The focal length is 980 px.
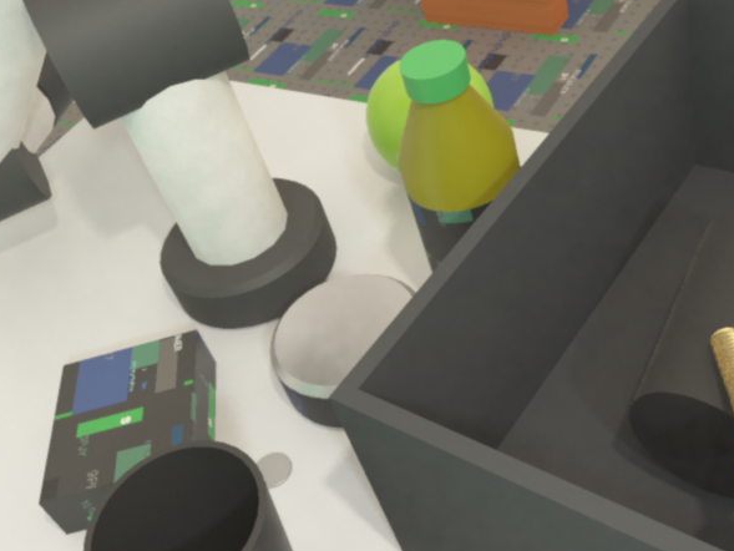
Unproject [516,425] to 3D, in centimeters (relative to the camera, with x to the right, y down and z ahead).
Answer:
(7.3, 7.3, 47.5)

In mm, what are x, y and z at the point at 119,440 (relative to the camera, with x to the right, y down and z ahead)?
(-126, 84, 502)

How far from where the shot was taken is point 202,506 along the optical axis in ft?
1.338

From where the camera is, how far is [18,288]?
26.35 inches

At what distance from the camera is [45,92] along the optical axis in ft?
2.187

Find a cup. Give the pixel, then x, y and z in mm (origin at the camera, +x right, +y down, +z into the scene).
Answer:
(191, 544), at (-74, 113, 415)

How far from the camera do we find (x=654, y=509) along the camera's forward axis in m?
0.424

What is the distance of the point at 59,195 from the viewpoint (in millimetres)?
738

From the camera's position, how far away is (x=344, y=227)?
622mm

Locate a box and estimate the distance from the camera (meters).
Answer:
[123,419], 0.511 meters

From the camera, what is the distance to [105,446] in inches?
19.73

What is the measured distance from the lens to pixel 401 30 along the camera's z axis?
2128 mm
